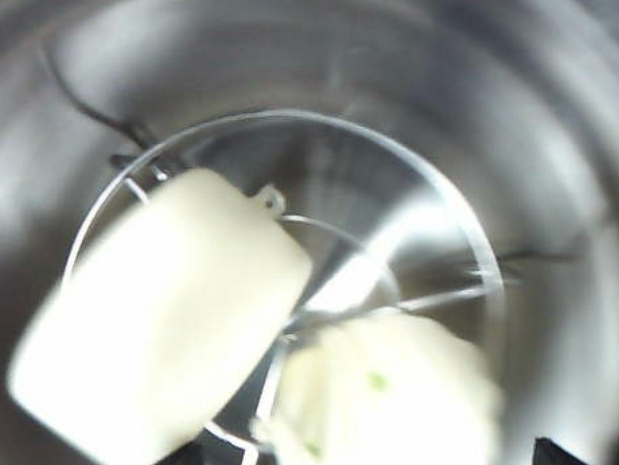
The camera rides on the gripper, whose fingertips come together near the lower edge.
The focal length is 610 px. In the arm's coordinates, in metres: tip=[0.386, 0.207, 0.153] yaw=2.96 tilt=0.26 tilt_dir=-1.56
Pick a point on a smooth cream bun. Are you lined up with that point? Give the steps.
Smooth cream bun: pixel (156, 337)
Going straight down, the gripper lands at: (373, 452)
Error right in the image ≈ -0.043 m
Error up in the image ≈ 0.025 m
Image right, in the arm's axes = (cos(yaw), sin(yaw)) = (cos(2.96), sin(2.96)) = (-0.984, 0.181)
Image up, in the arm's axes = (-sin(yaw), cos(yaw)) = (-0.181, -0.984)
Move = error right * image right + error up * image up = -0.043 * (-0.984, 0.181) + 0.025 * (-0.181, -0.984) = (0.038, -0.032) m
Goal = tip + move = (0.386, 0.207) + (0.038, -0.032) = (0.424, 0.175) m
Length of the move = sqrt(0.038^2 + (-0.032)^2) = 0.050 m
Lined up (within 0.02 m)? 0.050 >= 0.02, so no
